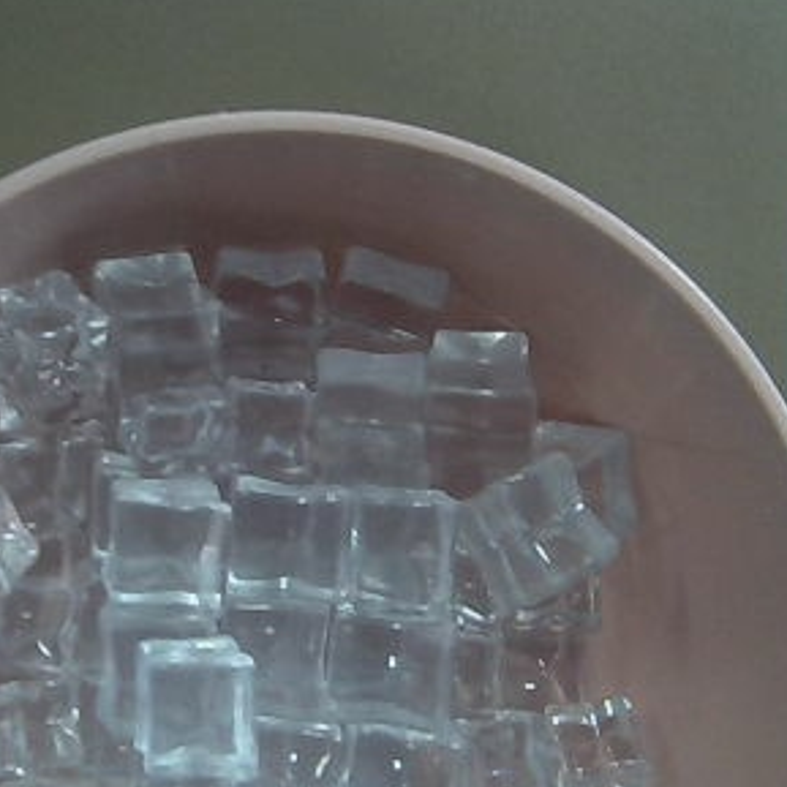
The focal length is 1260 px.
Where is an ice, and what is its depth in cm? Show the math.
Pixel: (194, 679)
Endpoints: (196, 638), (196, 777)
Size in the image = 777 - 638 = 139 px
Actual size ≈ 2.9 cm
Distance from the camera = focal length · actual size / size in the image = 1260 · 2.9 / 139 = 26.3 cm
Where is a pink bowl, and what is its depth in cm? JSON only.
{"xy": [728, 597], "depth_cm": 25.0}
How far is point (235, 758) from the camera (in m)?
0.255
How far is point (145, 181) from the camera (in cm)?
22.6
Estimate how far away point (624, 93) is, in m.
0.313
